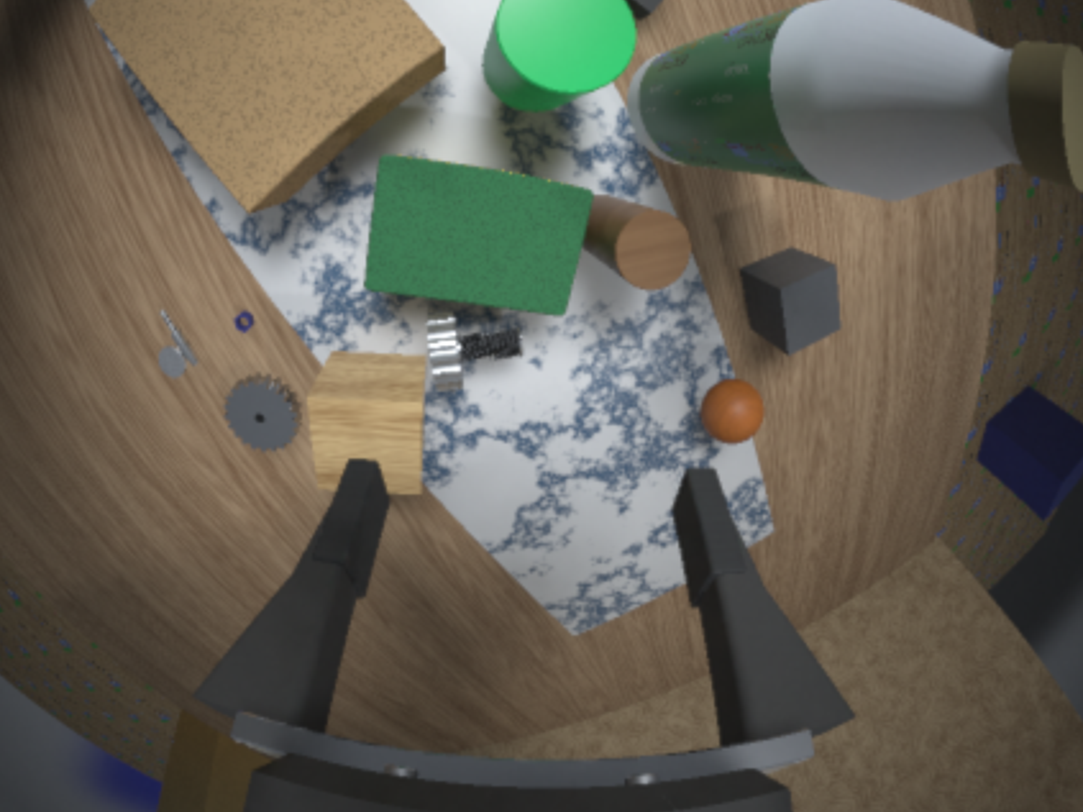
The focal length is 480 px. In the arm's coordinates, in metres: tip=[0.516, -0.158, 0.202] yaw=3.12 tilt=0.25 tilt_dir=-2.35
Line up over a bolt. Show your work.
Bolt: at (477, 349)
Going straight down, the gripper lands at: (489, 317)
Error right in the picture ≈ -0.007 m
Error up in the picture ≈ -0.006 m
Picture right, in the arm's axes = (cos(yaw), sin(yaw)) = (cos(3.12), sin(3.12)) = (-1.000, 0.022)
Picture up, in the arm's axes = (-sin(yaw), cos(yaw)) = (-0.022, -1.000)
Move = error right × picture right + error up × picture up = -0.007 × (-1.000, 0.022) + (-0.006) × (-0.022, -1.000) = (0.007, 0.006) m
Goal = tip + move = (0.516, -0.158) + (0.007, 0.006) = (0.523, -0.152) m
Length of the move = √(0.007² + 0.006²) = 0.009 m
Lined up to begin with (within 0.02 m)? 0.009 < 0.02, so yes
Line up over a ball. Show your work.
Ball: at (733, 411)
Going straight down, the gripper lands at: (489, 317)
Error right in the picture ≈ 0.133 m
Error up in the picture ≈ -0.045 m
Picture right, in the arm's axes = (cos(yaw), sin(yaw)) = (cos(3.12), sin(3.12)) = (-1.000, 0.022)
Picture up, in the arm's axes = (-sin(yaw), cos(yaw)) = (-0.022, -1.000)
Move = error right × picture right + error up × picture up = 0.133 × (-1.000, 0.022) + (-0.045) × (-0.022, -1.000) = (-0.132, 0.048) m
Goal = tip + move = (0.516, -0.158) + (-0.132, 0.048) = (0.384, -0.110) m
Length of the move = √((-0.132)² + 0.048²) = 0.140 m
Lined up to begin with (within 0.02 m)? 0.140 ≥ 0.02, so no
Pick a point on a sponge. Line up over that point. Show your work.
Sponge: at (474, 234)
Going straight down, the gripper lands at: (489, 317)
Error right in the picture ≈ -0.008 m
Error up in the picture ≈ 0.050 m
Picture right, in the arm's axes = (cos(yaw), sin(yaw)) = (cos(3.12), sin(3.12)) = (-1.000, 0.022)
Picture up, in the arm's axes = (-sin(yaw), cos(yaw)) = (-0.022, -1.000)
Move = error right × picture right + error up × picture up = -0.008 × (-1.000, 0.022) + 0.050 × (-0.022, -1.000) = (0.007, -0.050) m
Goal = tip + move = (0.516, -0.158) + (0.007, -0.050) = (0.523, -0.208) m
Length of the move = √(0.007² + (-0.050)²) = 0.050 m
Lined up to begin with (within 0.02 m)? 0.050 ≥ 0.02, so no
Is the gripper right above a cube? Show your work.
Cube: at (369, 416)
Going straight down, the gripper lands at: (489, 317)
Error right in the picture ≈ -0.056 m
Error up in the picture ≈ -0.024 m
Picture right, in the arm's axes = (cos(yaw), sin(yaw)) = (cos(3.12), sin(3.12)) = (-1.000, 0.022)
Picture up, in the arm's axes = (-sin(yaw), cos(yaw)) = (-0.022, -1.000)
Move = error right × picture right + error up × picture up = -0.056 × (-1.000, 0.022) + (-0.024) × (-0.022, -1.000) = (0.057, 0.023) m
Goal = tip + move = (0.516, -0.158) + (0.057, 0.023) = (0.573, -0.135) m
Length of the move = √(0.057² + 0.023²) = 0.061 m
Lined up (within 0.02 m)? 0.061 ≥ 0.02, so no
